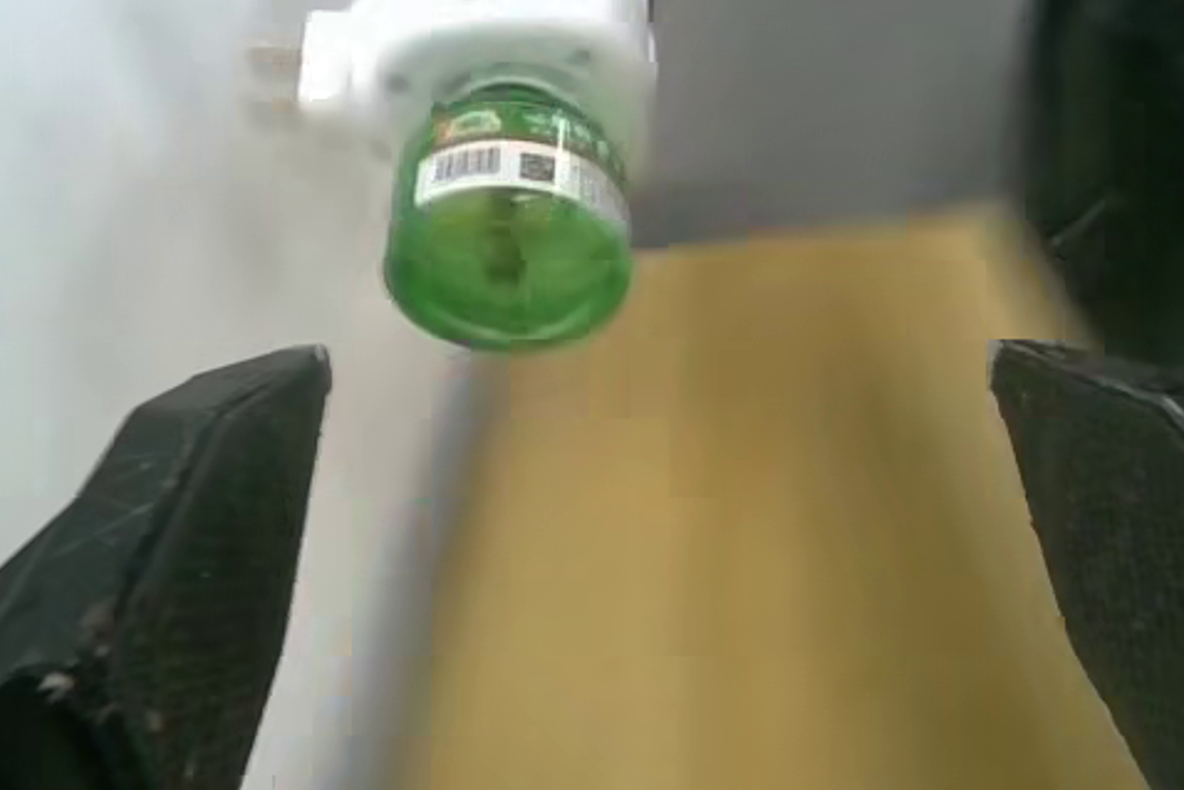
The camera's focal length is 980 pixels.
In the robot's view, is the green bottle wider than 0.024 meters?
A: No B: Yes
B
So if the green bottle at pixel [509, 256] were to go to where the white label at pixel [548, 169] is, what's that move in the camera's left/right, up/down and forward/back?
0.006 meters right; 0.012 meters up; 0.009 meters back.
